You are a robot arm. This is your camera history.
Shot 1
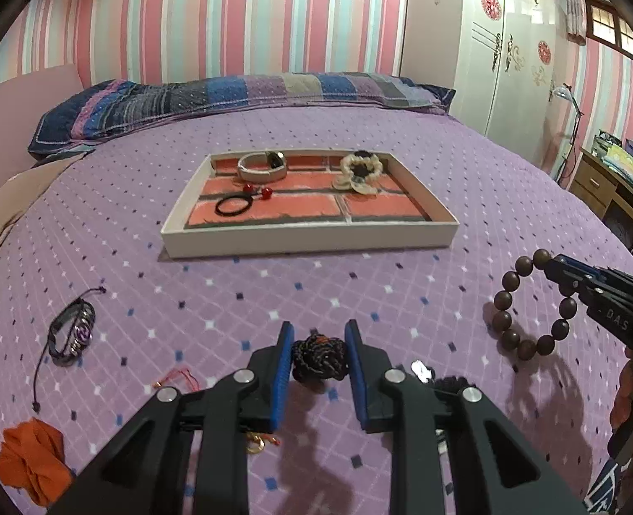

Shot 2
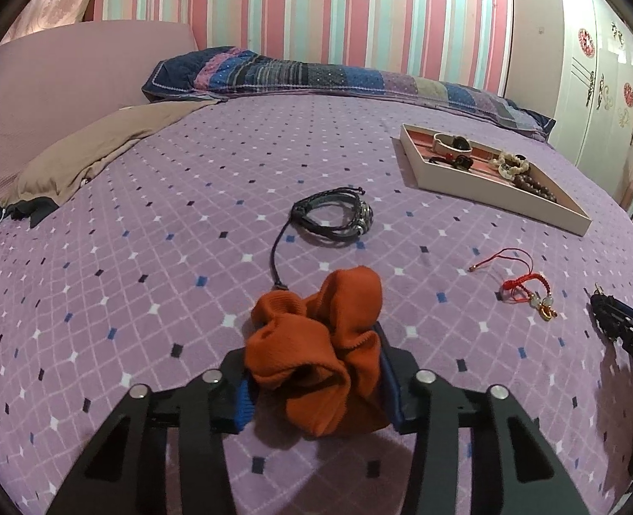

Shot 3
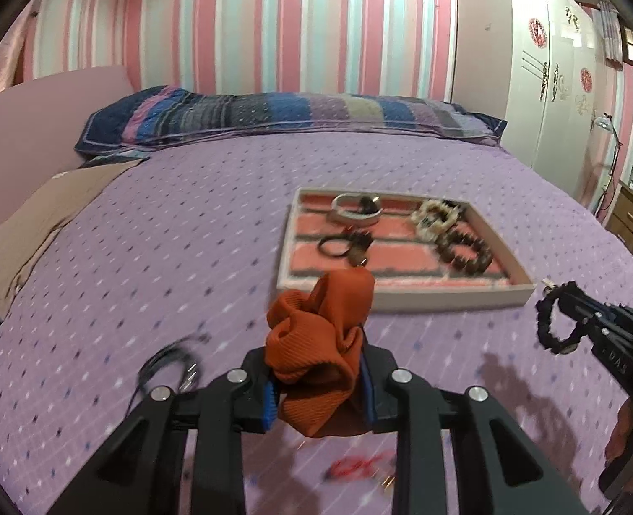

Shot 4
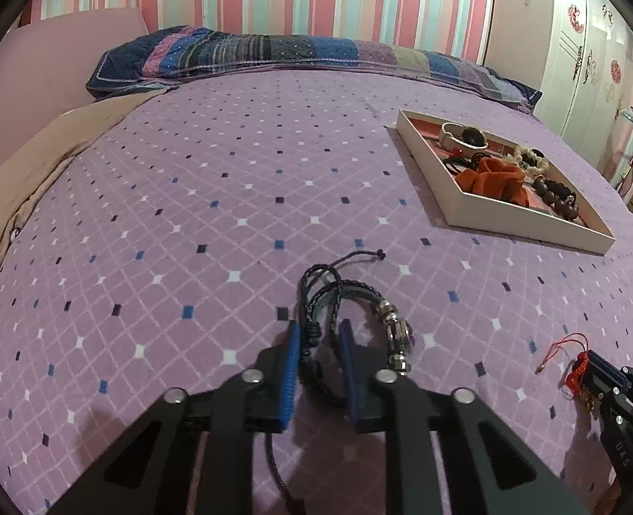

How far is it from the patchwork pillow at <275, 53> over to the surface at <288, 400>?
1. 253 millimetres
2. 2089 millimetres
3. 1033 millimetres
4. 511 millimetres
3.

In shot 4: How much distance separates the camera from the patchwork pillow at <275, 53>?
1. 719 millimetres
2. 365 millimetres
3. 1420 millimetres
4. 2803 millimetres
1.

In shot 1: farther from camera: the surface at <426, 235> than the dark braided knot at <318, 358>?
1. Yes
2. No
1.

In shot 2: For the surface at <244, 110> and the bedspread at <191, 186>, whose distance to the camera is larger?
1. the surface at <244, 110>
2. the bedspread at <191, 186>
1.

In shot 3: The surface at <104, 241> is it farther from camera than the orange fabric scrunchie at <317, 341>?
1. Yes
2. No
1.

